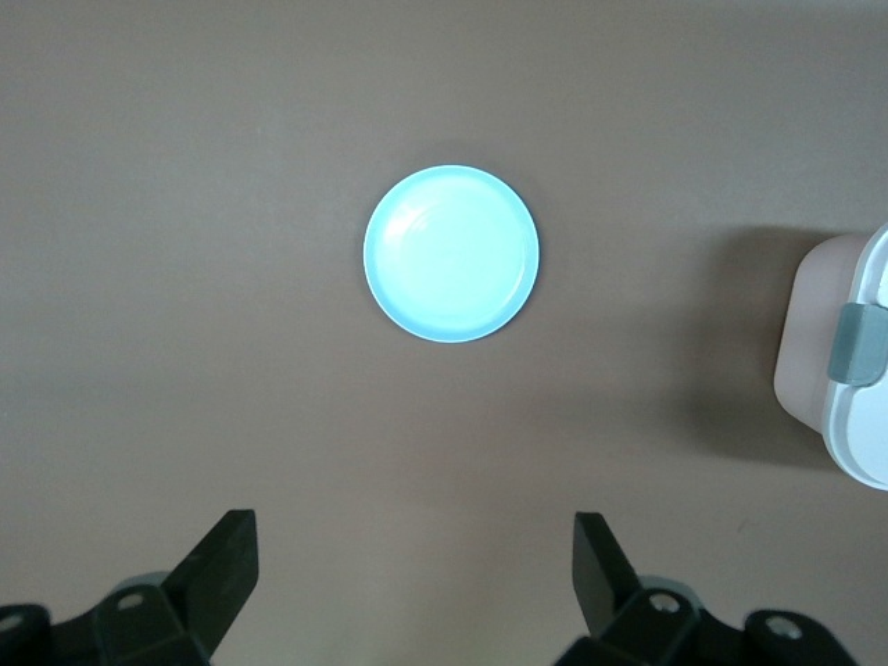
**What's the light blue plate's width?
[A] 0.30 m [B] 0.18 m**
[B]

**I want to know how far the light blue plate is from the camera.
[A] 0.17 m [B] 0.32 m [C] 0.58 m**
[C]

